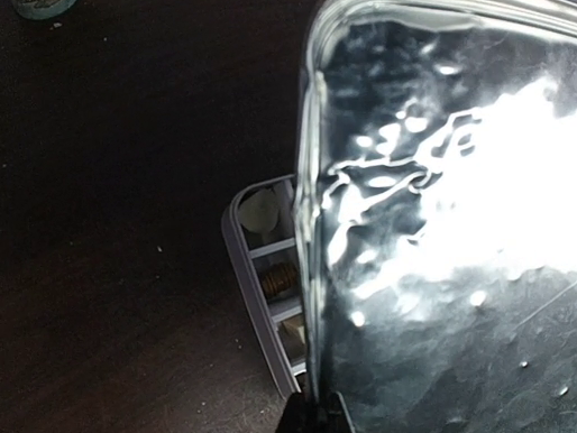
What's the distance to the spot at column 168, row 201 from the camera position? approximately 29.2 cm
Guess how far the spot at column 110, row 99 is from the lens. approximately 28.9 cm
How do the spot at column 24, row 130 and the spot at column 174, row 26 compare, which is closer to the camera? the spot at column 24, row 130
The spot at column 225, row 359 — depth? approximately 28.3 cm
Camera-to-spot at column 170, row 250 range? approximately 28.5 cm
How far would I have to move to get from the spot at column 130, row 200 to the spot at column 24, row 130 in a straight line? approximately 11.6 cm
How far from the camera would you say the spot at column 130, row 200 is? approximately 28.2 cm
